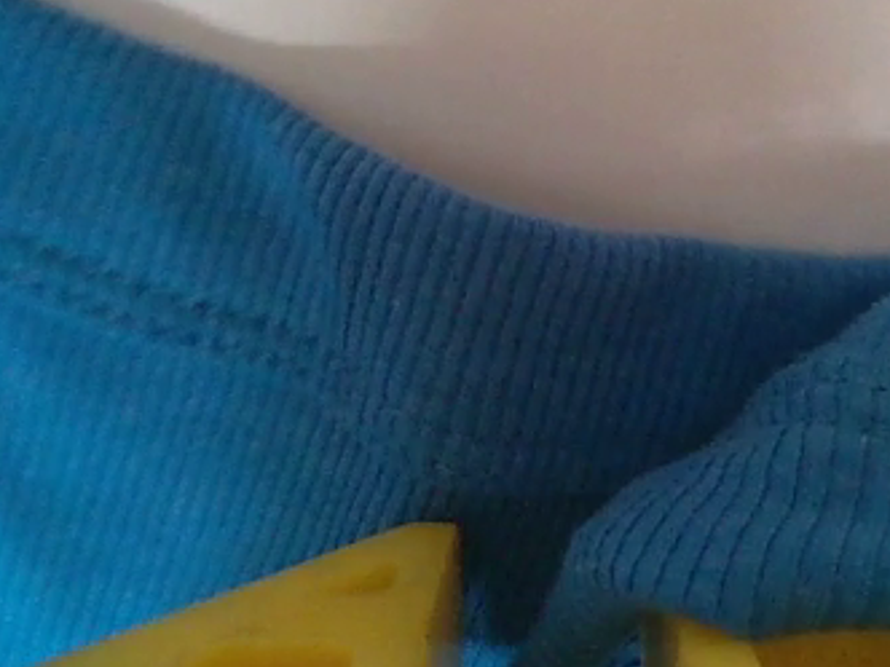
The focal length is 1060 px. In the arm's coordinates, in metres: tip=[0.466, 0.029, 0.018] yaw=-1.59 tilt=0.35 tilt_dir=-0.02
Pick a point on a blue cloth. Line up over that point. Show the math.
Blue cloth: pixel (60, 341)
Spot straight below the gripper: (550, 575)
Gap right in the image: about -0.042 m
Gap up in the image: about 0.021 m
Image right, in the arm's axes = (cos(yaw), sin(yaw)) = (cos(-1.59), sin(-1.59)) = (-0.019, -1.000)
Image up, in the arm's axes = (-sin(yaw), cos(yaw)) = (1.000, -0.019)
Move = gap right * image right + gap up * image up = -0.042 * (-0.019, -1.000) + 0.021 * (1.000, -0.019) = (0.022, 0.042) m
Goal = tip + move = (0.466, 0.029) + (0.022, 0.042) = (0.488, 0.071) m
Length of the move = sqrt(0.022^2 + 0.042^2) = 0.047 m
Lined up before the move (within 0.02 m)? 0.047 >= 0.02, so no
